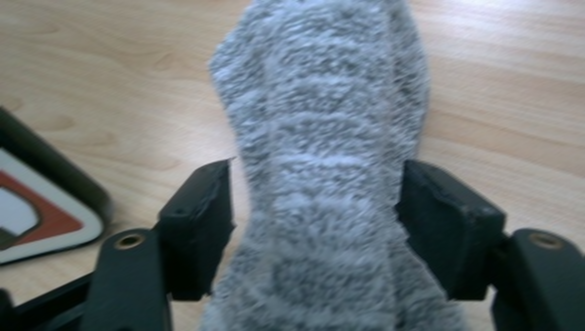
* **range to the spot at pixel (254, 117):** 10 centimeters
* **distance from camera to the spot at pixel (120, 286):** 5 centimeters
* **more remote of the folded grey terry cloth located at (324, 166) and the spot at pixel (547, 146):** The spot at pixel (547, 146)
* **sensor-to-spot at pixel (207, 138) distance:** 16 centimeters
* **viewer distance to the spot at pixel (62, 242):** 15 centimeters
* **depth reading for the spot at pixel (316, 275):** 9 centimeters
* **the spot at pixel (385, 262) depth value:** 8 centimeters
